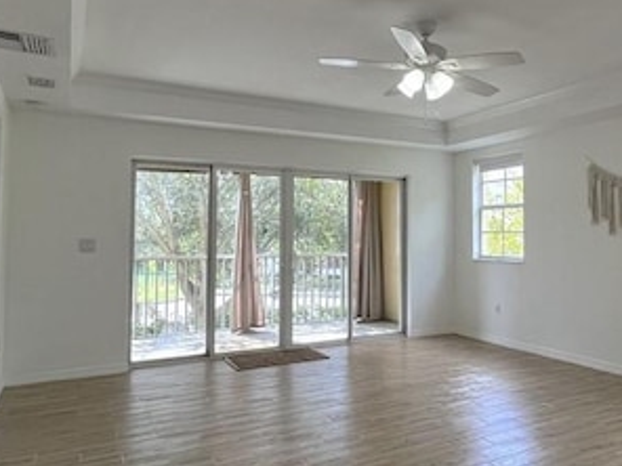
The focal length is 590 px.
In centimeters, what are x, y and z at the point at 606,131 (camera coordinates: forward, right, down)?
(500, 273, -95)

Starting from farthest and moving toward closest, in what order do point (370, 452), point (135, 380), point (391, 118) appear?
point (391, 118)
point (135, 380)
point (370, 452)

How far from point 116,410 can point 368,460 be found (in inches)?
81.7

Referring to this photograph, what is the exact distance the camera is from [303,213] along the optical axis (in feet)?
22.1

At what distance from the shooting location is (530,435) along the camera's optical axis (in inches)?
137

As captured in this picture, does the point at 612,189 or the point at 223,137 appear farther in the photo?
the point at 223,137

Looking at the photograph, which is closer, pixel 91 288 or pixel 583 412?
pixel 583 412

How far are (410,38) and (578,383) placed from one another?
3233mm

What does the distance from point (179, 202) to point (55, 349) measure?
166 cm

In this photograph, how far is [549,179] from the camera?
18.7 feet

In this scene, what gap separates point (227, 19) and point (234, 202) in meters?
2.95

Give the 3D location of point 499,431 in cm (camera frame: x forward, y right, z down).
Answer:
(359, 119, 125)

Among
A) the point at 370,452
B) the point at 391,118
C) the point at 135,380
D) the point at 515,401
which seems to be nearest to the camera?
the point at 370,452

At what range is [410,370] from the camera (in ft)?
17.6

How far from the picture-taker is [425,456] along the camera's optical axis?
10.7 feet

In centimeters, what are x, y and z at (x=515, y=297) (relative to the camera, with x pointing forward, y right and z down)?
(620, 227, 71)

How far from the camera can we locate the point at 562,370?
16.8 feet

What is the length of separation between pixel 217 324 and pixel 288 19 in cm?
388

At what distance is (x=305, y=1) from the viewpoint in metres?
3.39

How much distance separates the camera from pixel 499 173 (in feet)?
21.6

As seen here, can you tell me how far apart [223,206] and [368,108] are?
182 centimetres

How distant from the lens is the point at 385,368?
18.0 feet
